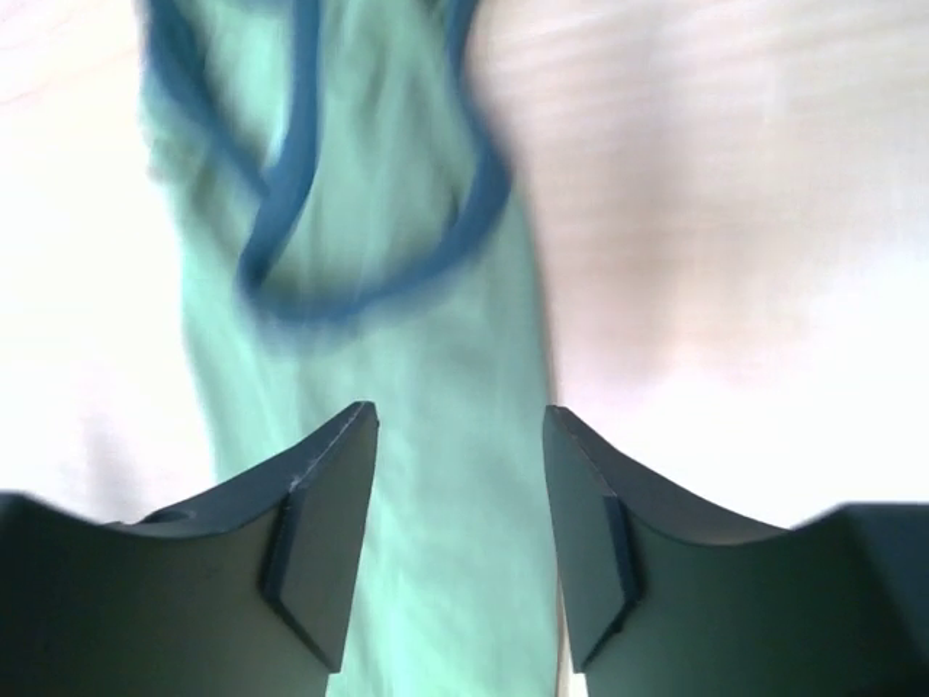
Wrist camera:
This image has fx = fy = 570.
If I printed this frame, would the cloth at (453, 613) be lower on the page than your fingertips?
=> Yes.
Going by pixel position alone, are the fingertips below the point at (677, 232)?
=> Yes.
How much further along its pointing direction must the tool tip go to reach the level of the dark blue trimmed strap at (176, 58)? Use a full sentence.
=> Looking down the gripper's axis, the fingertips are behind the dark blue trimmed strap at (176, 58) by 20.6 centimeters.
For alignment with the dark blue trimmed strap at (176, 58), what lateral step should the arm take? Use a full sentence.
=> Measured left/right from the fingertips, the dark blue trimmed strap at (176, 58) sits 14.2 centimeters left.
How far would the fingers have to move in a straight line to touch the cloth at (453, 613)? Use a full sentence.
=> Right now, the cloth at (453, 613) is 16.8 centimeters from the gripper tips.
